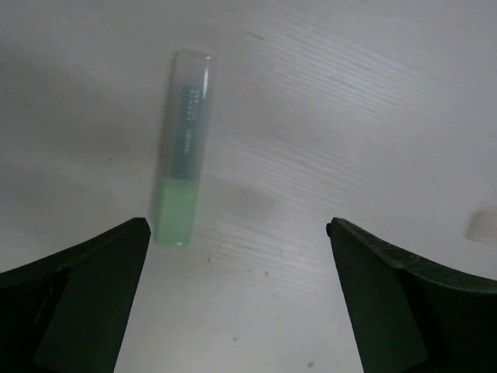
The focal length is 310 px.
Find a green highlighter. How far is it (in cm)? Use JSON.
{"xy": [190, 93], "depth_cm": 17.5}
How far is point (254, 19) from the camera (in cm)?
17.2
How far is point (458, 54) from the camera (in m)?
0.19
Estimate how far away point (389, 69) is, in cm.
18.8
